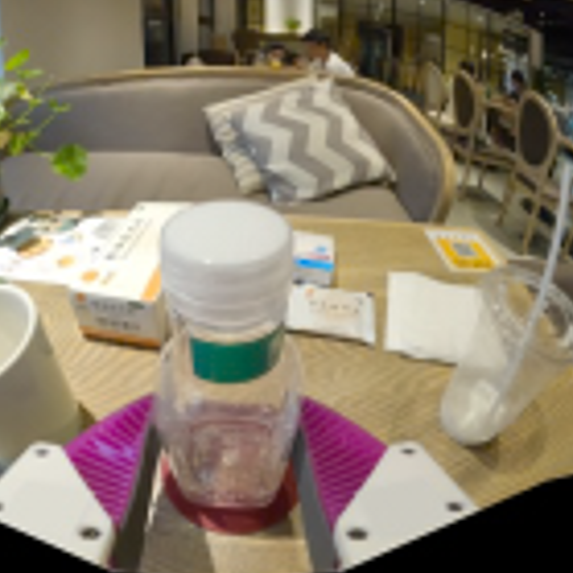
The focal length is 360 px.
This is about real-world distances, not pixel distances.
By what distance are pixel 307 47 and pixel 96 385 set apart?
8.896 ft

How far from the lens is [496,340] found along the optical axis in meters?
0.179

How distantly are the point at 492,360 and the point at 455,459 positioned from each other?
0.274ft

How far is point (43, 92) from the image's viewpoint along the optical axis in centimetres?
110.6

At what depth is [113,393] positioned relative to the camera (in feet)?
0.763

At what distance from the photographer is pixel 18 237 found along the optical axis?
0.374 metres

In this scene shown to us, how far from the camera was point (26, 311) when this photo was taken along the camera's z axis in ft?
0.529

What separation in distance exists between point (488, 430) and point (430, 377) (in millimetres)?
77

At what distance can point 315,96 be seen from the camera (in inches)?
41.54

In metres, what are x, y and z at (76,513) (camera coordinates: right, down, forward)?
(-0.048, 0.058, 0.064)

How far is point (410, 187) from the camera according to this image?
1.023 meters

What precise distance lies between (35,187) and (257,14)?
5635 mm

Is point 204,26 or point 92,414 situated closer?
point 92,414

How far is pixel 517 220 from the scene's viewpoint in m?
2.377

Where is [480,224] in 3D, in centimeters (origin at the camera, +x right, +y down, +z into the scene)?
(137.2, -39.3, 222.3)

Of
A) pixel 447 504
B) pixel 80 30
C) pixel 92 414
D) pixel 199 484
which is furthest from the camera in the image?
pixel 80 30

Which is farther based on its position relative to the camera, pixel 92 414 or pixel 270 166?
pixel 270 166

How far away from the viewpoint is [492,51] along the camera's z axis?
444.9cm

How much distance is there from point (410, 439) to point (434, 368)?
7.5cm

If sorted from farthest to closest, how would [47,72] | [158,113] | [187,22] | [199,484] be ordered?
[187,22] > [47,72] > [158,113] > [199,484]

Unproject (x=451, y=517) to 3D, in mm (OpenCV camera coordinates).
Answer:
(45, 59, 69)

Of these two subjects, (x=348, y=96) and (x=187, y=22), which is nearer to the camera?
(x=348, y=96)

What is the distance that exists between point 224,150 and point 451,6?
19.757ft
